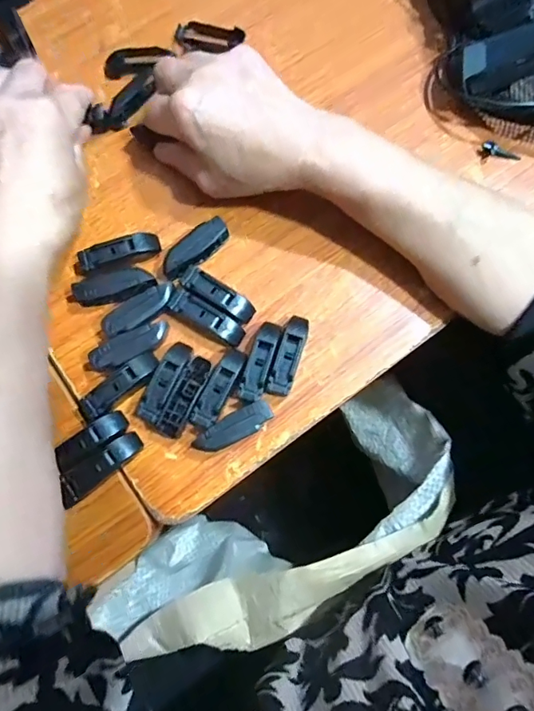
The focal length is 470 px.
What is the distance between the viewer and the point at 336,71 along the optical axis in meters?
0.367

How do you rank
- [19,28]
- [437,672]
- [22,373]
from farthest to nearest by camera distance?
1. [19,28]
2. [22,373]
3. [437,672]

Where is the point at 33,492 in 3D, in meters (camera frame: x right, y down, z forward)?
(-0.122, 0.072, 0.256)

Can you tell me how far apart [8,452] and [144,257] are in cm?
15.4

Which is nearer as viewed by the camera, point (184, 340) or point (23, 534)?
point (23, 534)

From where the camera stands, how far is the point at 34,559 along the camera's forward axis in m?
0.243

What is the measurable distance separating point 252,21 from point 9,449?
14.48 inches

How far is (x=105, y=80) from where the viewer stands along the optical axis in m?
0.370

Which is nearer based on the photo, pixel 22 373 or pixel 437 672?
pixel 437 672

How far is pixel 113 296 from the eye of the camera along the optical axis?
32.8 centimetres

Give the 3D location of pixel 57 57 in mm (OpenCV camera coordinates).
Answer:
(-167, -238, 371)

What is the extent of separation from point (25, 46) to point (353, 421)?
16.14 inches

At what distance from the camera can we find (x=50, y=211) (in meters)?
0.286

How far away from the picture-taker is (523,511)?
283 millimetres

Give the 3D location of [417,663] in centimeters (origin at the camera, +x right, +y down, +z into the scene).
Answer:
(7.7, 15.7, 24.4)

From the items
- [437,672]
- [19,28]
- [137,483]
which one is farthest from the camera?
[19,28]

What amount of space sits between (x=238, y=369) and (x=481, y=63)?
281 millimetres

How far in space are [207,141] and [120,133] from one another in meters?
0.111

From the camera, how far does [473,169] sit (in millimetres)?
343

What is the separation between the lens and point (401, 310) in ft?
1.074

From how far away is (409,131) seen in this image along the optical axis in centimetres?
35.5

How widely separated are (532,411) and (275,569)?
11.51 inches

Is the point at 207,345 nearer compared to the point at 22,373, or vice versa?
the point at 22,373
